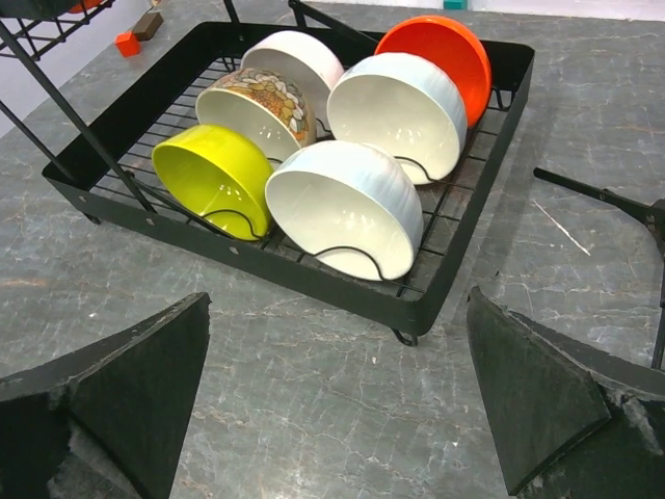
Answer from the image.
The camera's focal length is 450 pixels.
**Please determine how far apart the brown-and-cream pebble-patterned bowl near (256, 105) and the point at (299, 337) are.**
18.9 cm

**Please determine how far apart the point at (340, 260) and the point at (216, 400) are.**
14.5 cm

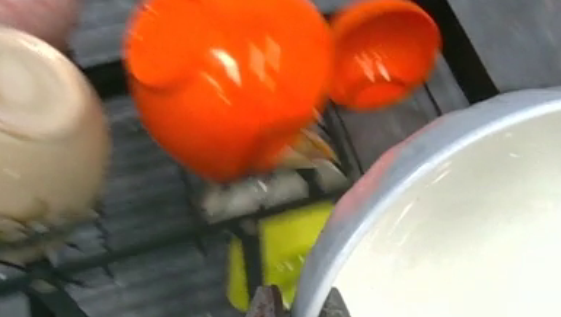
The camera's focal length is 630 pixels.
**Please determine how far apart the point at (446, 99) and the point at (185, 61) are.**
38.9 cm

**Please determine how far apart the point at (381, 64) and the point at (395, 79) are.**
2.2 cm

